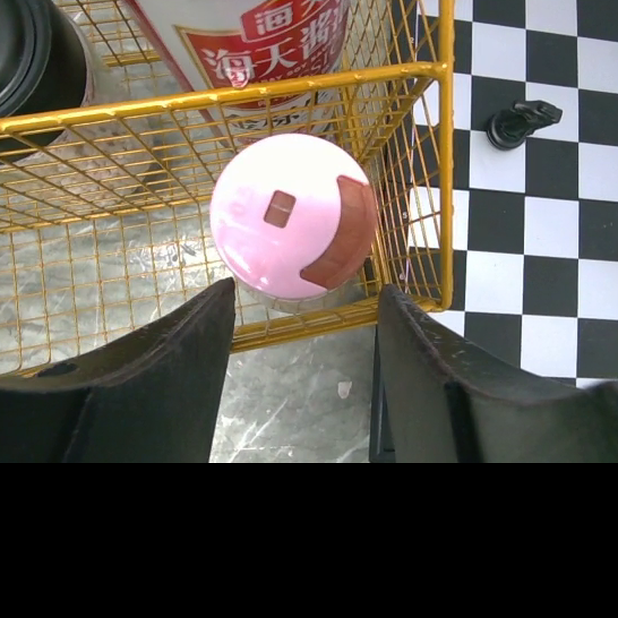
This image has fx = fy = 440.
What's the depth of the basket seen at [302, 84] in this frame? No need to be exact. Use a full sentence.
The basket seen at [302, 84] has a depth from the camera of 12 centimeters.
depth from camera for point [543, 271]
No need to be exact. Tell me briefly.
The distance between the lens and point [543, 271] is 26 centimeters.
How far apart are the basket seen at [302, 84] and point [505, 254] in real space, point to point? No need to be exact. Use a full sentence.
The straight-line distance between the basket seen at [302, 84] and point [505, 254] is 19 centimeters.
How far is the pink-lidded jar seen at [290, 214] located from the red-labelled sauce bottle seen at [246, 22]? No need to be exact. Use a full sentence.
In the real scene, the pink-lidded jar seen at [290, 214] and the red-labelled sauce bottle seen at [246, 22] are separated by 5 centimeters, point to point.
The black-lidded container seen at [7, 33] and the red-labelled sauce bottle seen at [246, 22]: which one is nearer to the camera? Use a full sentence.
When the black-lidded container seen at [7, 33] and the red-labelled sauce bottle seen at [246, 22] are compared by distance to the camera, the closer is the red-labelled sauce bottle.
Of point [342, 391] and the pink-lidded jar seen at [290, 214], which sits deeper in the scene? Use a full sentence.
Of the pair point [342, 391] and the pink-lidded jar seen at [290, 214], the one farther out is point [342, 391].
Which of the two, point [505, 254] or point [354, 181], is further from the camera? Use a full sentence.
Comparing point [505, 254] with point [354, 181], the object at greater depth is point [505, 254].
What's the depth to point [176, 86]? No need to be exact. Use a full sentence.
The estimated depth of point [176, 86] from the camera is 27 centimeters.
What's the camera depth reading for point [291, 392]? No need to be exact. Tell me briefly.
The range from the camera to point [291, 392] is 26 centimeters.
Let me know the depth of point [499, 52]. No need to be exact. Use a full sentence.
Relative to the camera, point [499, 52] sits at a depth of 27 centimeters.
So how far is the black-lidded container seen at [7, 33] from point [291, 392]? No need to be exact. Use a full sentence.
The straight-line distance between the black-lidded container seen at [7, 33] and point [291, 392] is 21 centimeters.
